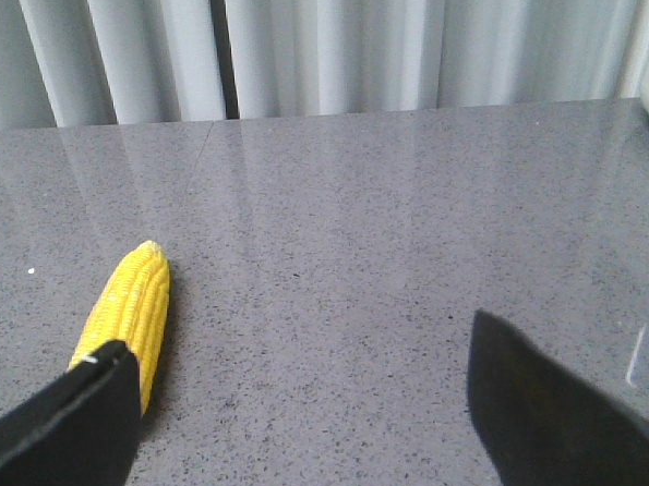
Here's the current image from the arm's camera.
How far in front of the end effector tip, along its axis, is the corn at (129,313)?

about 0.206 metres

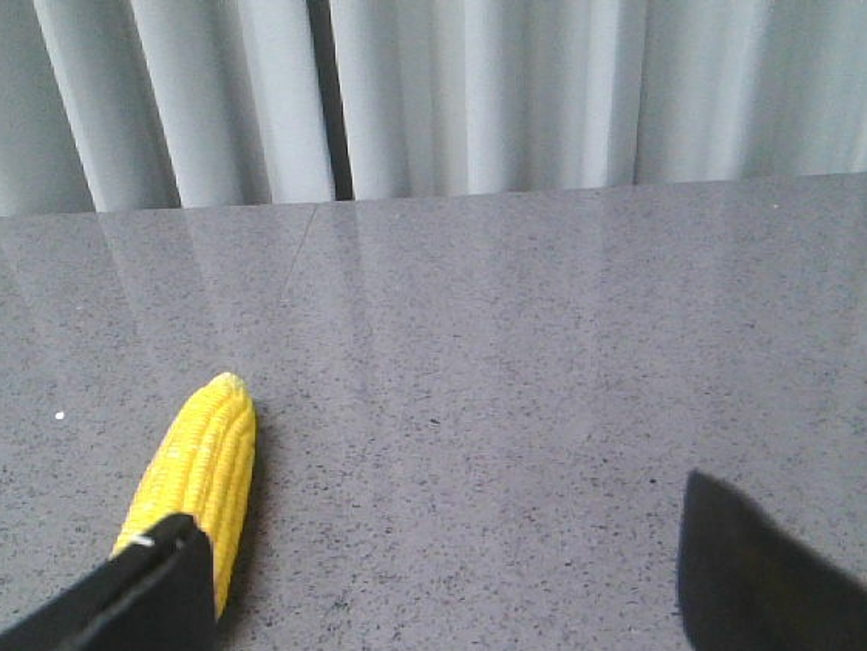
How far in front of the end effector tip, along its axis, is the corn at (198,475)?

about 0.207 metres

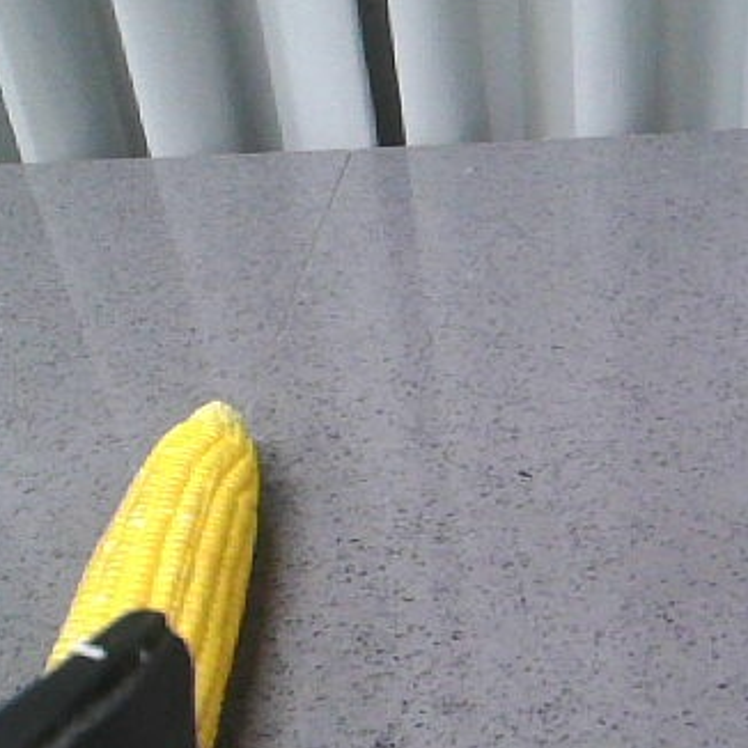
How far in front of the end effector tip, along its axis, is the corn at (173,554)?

about 0.208 metres

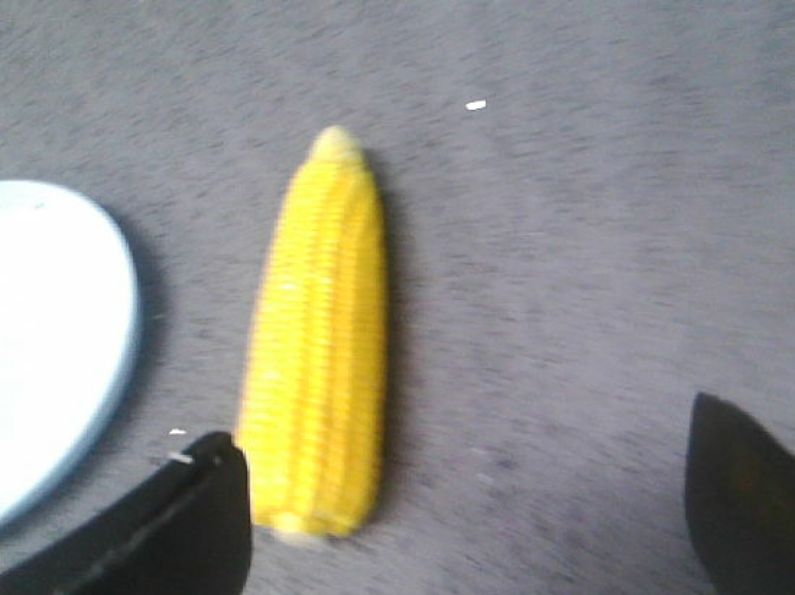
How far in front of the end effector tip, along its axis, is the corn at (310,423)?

about 0.116 metres

